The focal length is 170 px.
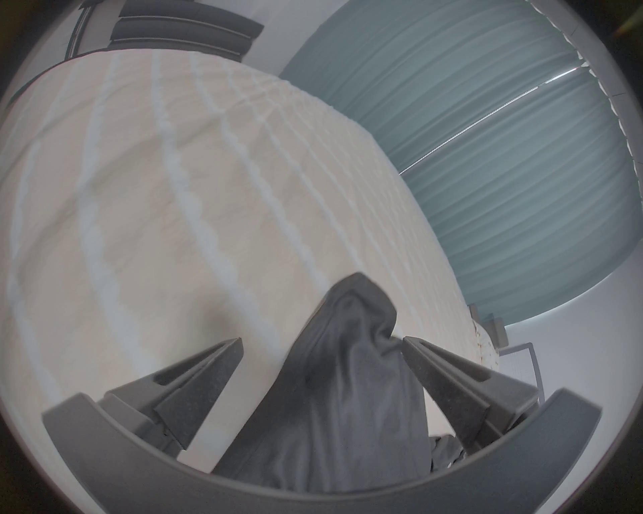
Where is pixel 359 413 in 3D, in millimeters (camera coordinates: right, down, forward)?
(36, 145, 124)

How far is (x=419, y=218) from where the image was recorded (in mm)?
725

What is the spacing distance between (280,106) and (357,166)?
232 millimetres

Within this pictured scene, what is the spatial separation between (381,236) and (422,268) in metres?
0.213

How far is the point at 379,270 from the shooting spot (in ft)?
0.853

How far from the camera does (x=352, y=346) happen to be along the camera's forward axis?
150 mm

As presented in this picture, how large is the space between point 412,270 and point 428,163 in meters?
1.157

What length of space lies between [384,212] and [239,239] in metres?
0.345

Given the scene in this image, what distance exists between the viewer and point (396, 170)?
90.6 cm

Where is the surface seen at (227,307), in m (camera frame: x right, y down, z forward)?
(-0.063, 0.034, 0.105)

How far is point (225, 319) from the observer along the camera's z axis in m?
0.102

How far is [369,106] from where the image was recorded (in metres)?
1.082

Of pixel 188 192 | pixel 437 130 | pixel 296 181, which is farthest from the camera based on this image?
pixel 437 130

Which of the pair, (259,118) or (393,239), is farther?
(393,239)

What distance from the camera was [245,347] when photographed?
0.337ft

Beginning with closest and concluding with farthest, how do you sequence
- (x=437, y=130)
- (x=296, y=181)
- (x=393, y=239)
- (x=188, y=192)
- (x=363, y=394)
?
(x=188, y=192), (x=363, y=394), (x=296, y=181), (x=393, y=239), (x=437, y=130)

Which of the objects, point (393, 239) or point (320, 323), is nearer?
point (320, 323)

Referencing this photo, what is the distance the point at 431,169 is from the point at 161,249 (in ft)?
4.882

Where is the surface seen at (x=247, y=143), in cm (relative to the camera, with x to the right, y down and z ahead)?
(-8.6, -13.5, 17.4)

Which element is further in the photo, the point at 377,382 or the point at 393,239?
the point at 393,239

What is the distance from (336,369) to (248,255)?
11.9 cm

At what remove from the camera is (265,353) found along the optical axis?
0.109 m

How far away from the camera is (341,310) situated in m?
0.163
